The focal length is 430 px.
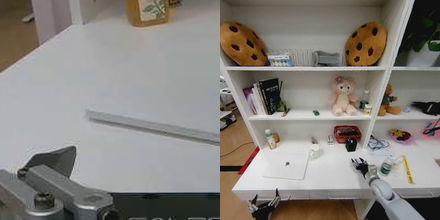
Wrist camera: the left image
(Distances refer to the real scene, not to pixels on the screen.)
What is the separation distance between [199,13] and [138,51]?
0.18m

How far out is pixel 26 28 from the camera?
3.10 meters

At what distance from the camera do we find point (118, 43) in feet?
1.89

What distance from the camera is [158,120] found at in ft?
1.22

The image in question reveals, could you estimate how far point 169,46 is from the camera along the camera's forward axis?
518 millimetres

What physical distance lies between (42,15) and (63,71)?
0.50m

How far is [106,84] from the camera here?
47.0 centimetres

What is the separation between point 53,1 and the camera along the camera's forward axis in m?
0.95

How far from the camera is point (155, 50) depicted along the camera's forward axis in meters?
0.51

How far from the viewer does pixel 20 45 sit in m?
2.83

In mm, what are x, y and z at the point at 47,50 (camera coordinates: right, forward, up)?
(-83, 578, 80)

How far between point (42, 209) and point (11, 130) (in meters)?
0.27

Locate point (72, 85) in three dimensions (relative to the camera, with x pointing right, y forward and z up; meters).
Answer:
(-0.040, 0.477, 0.028)

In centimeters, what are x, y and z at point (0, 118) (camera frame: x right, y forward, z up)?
(-10.5, 43.0, -0.7)

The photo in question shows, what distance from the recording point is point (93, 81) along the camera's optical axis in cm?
48.2

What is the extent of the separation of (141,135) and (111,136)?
26mm
